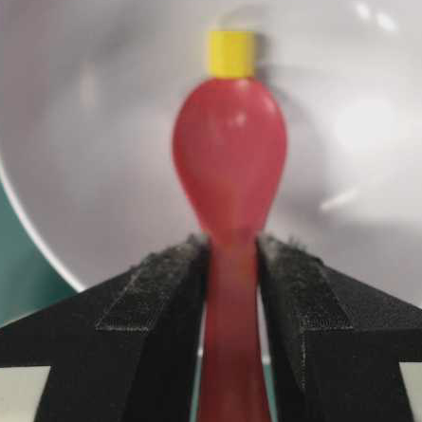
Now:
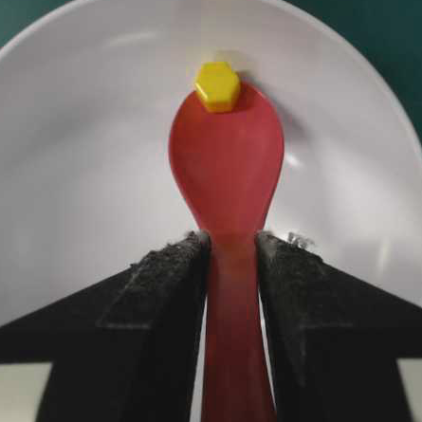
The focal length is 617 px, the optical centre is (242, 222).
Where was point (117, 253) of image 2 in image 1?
[169, 122]
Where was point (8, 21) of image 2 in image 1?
out of view
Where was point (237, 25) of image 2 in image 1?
out of view
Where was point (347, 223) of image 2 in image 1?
[421, 94]
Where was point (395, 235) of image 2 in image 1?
out of view
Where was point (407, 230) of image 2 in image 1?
out of view
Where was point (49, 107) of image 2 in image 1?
out of view
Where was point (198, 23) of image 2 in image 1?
out of view
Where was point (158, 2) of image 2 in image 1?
out of view
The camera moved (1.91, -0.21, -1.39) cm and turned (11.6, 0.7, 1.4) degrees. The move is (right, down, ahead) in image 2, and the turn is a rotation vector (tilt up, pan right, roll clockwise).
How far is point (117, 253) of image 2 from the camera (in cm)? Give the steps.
Match in image 1: (169, 122)
Lens distortion: small
With the camera's turn undone = (169, 122) rotated by (-11.6, -0.7, -1.4) degrees = (161, 250)
Disparity in x = 161 - 117 = 44 px
Pixels from centre = 161 - 242 = -81 px
Depth = (focal length * move right - pixels from centre * move ahead) / disparity = (617 * 1.91 - (-81) * (-1.39)) / 44 = (1178.47 - 112.59) / 44 = 1065.88 / 44 = 24.2 cm
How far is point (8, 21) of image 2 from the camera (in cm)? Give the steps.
Match in image 1: out of view, so can't triangulate
Depth ~ 24.8 cm
